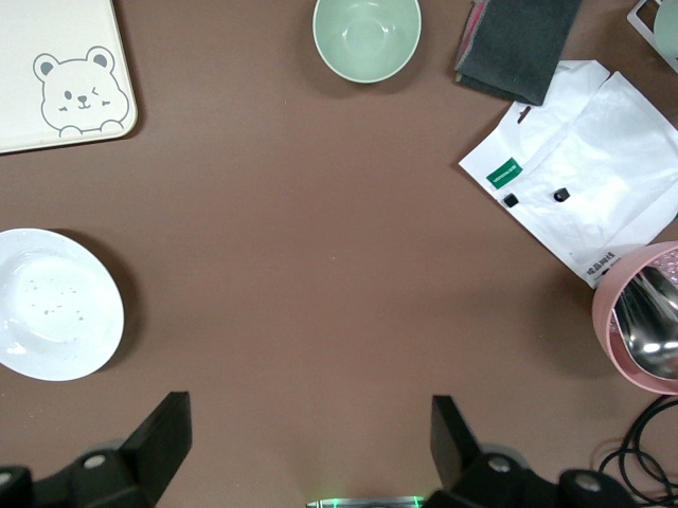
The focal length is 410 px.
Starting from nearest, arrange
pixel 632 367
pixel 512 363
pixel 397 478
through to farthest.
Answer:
pixel 632 367 → pixel 512 363 → pixel 397 478

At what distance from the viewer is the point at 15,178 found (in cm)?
55.4

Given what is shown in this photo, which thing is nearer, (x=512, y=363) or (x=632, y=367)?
(x=632, y=367)

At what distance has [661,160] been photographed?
0.530 meters

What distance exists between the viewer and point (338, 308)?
592mm

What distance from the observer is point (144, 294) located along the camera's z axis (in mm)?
593

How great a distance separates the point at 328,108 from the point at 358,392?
16.24 inches

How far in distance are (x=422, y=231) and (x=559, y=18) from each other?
0.986ft

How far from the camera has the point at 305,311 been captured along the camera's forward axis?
0.595 m

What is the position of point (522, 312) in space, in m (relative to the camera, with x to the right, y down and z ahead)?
(0.261, 0.082, 0.589)

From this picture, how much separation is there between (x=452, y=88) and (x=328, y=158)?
180mm

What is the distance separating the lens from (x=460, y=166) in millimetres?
541

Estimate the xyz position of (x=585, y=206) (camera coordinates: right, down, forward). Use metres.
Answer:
(0.326, -0.066, 0.545)

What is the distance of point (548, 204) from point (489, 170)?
0.096 metres

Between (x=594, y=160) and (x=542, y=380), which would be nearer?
(x=594, y=160)

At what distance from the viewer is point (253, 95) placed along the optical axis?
0.524 m

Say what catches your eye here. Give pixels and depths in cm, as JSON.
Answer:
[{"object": "mid-table plate", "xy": [53, 304], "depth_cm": 59.2}]

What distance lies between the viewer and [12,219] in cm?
56.8
